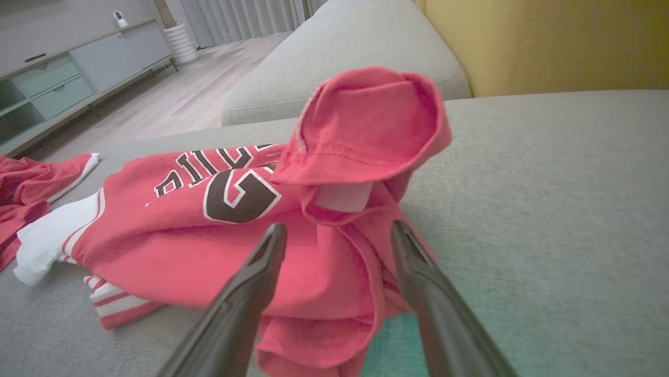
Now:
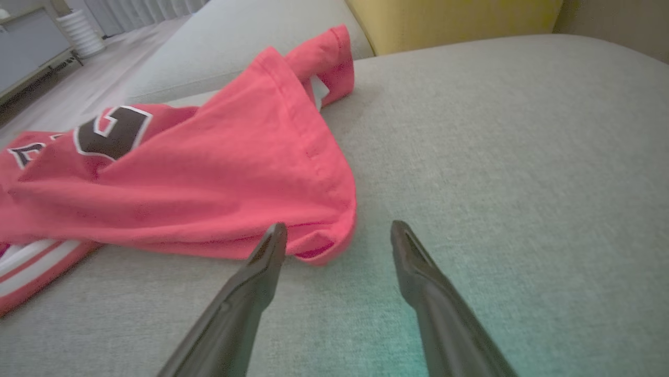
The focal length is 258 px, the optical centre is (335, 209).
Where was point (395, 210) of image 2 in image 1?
[563, 297]
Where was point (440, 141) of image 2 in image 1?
[604, 215]
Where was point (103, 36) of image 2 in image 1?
[198, 48]
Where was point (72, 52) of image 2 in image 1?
[170, 59]
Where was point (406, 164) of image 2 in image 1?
[566, 238]
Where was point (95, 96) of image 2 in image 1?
[185, 99]
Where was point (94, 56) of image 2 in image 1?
[188, 64]
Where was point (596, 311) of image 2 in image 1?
out of view
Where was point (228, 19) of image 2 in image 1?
[324, 45]
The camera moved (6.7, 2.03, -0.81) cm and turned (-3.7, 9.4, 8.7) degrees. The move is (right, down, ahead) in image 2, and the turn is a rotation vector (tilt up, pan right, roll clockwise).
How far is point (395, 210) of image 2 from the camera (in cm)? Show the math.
Match in image 1: (563, 297)
Lens distortion: too large to triangulate
Depth: about 16.6 cm
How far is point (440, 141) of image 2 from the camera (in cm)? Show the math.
Match in image 1: (604, 215)
Lens distortion: too large to triangulate
Depth: about 20.0 cm
